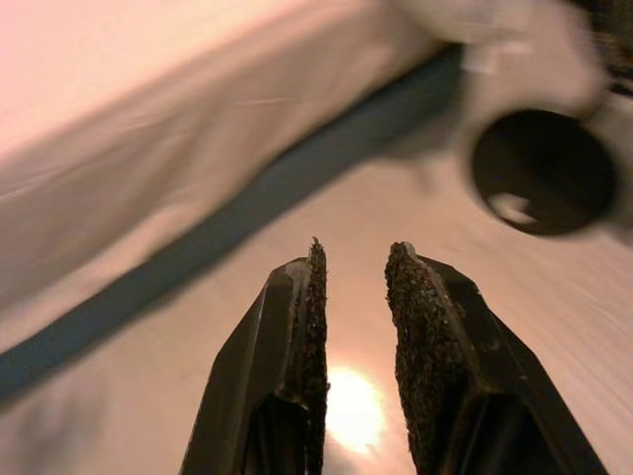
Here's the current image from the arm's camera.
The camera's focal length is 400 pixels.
The depth of pixel <290, 44> is 48 cm.
From the viewpoint of this photo, pixel <542, 179> is 88 cm away.
The segment joining pixel <43, 252> and pixel <184, 79> has a length of 28 cm.
Between pixel <184, 79> and pixel <148, 231>, the one closer to the camera is pixel <184, 79>.
The distance from the camera to pixel <526, 204> minus the distance to pixel <43, 252> comes out to 36 cm.
The camera depth at pixel <511, 199> is 86 cm.
A string stretched from pixel <542, 179> to pixel <511, 199> would measure 9 cm.
